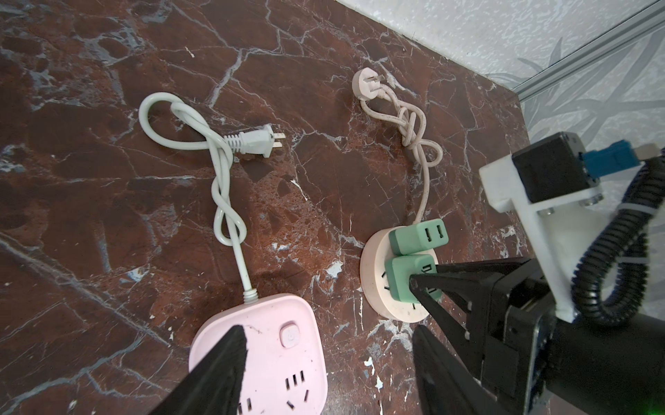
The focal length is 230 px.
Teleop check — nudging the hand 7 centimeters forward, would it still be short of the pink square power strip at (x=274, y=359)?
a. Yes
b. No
b
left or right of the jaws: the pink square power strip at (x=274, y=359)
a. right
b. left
b
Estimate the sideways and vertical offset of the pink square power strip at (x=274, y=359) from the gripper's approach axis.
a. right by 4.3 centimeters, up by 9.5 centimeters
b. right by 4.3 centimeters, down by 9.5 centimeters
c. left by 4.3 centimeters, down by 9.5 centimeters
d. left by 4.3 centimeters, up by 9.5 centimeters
c
